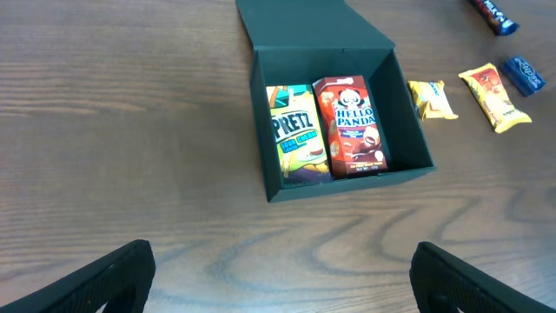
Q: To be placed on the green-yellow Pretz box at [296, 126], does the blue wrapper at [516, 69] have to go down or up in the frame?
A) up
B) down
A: B
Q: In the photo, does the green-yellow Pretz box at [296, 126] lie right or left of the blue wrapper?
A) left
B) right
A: A
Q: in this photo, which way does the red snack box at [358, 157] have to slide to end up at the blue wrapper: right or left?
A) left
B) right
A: B
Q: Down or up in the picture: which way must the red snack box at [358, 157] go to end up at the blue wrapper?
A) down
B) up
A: B
